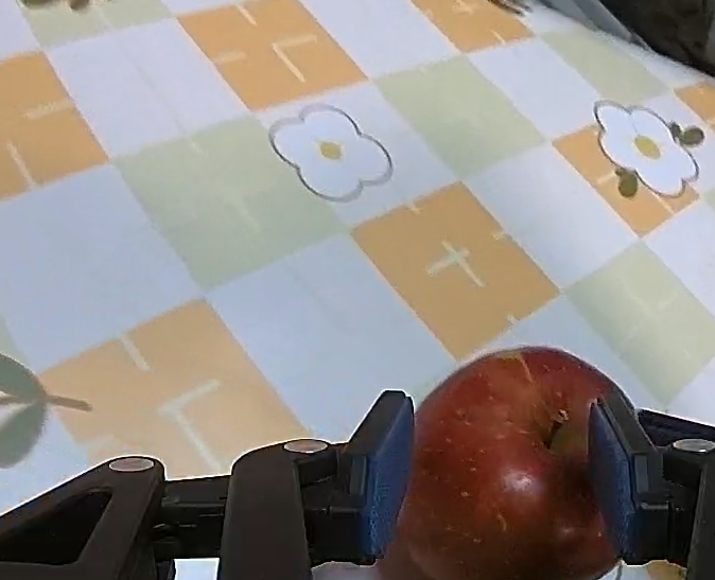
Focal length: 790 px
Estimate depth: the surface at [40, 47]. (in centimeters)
~25.7 cm
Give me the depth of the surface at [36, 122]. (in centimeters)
~24.0 cm
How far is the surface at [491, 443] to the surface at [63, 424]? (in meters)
~0.109 m
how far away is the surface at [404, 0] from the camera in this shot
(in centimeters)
~34.2 cm
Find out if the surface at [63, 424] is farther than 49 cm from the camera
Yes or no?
No
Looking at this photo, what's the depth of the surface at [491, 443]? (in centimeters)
~16.8 cm
